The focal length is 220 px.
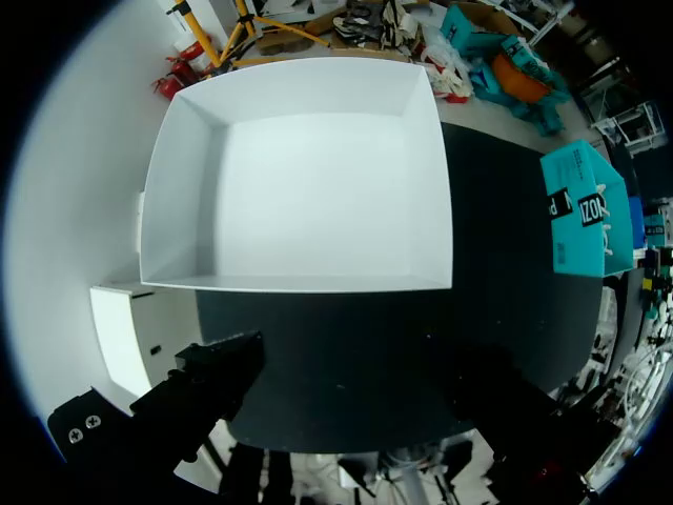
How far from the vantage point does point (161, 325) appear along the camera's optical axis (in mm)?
893

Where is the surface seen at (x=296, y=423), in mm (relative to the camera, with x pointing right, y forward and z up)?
(-100, 348, -325)

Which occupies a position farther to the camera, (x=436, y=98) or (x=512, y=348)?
(x=436, y=98)

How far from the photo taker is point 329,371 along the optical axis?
34.7cm

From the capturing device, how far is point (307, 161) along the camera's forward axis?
13.31 inches

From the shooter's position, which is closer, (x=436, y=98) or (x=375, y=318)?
(x=375, y=318)

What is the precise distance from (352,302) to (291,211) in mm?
172

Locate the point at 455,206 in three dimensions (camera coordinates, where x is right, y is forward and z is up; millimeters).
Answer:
(191, 347, 94)

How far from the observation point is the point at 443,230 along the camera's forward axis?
0.715 ft

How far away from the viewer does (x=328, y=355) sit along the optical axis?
1.135ft

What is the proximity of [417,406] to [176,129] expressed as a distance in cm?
65.8

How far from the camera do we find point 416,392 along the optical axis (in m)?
0.352

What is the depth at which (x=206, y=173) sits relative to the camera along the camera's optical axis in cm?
33.3

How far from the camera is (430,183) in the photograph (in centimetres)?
24.4

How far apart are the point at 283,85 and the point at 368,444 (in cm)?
68.5

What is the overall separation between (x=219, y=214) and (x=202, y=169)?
0.102 m

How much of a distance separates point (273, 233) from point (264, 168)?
11.4 centimetres

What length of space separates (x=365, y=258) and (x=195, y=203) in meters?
0.315

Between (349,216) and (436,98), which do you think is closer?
(349,216)

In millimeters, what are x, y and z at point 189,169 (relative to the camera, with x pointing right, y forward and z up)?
(-270, 289, 157)

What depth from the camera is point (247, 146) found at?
13.17 inches
